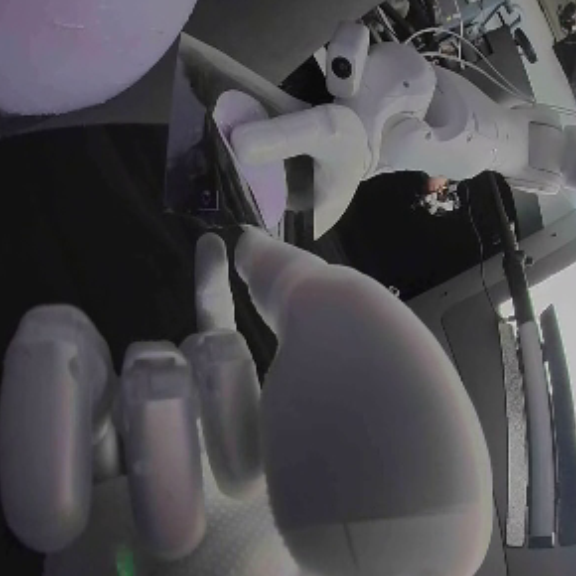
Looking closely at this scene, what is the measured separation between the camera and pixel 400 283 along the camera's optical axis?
286.7 cm

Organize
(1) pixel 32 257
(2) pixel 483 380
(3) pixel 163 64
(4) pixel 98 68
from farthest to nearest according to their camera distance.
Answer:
(2) pixel 483 380 > (1) pixel 32 257 > (3) pixel 163 64 > (4) pixel 98 68

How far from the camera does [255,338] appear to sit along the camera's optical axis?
1.051 metres

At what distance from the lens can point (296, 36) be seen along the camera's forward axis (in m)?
0.479

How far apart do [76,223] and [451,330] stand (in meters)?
2.551

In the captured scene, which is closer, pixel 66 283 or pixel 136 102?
pixel 136 102

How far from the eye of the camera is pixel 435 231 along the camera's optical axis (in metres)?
2.594

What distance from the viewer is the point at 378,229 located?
9.121 ft

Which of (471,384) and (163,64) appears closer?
(163,64)

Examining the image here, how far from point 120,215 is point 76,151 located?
207 millimetres

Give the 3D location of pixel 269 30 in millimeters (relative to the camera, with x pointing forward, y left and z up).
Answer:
(413, 28, 382)

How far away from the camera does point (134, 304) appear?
636 mm

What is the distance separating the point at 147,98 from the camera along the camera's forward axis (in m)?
0.352

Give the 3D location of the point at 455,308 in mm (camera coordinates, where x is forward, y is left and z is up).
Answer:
(2260, -1591, -131)

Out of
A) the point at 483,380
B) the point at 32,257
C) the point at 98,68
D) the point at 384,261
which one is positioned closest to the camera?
the point at 98,68

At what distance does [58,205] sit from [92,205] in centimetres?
10.0

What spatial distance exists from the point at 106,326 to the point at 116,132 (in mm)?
549

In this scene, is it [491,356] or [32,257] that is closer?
[32,257]

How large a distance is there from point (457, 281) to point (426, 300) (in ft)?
1.281

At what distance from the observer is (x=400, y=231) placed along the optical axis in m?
2.714

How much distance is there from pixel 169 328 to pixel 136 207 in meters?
0.326

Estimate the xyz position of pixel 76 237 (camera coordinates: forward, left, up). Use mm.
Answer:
(531, 519, 112)

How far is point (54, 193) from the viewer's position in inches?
19.67
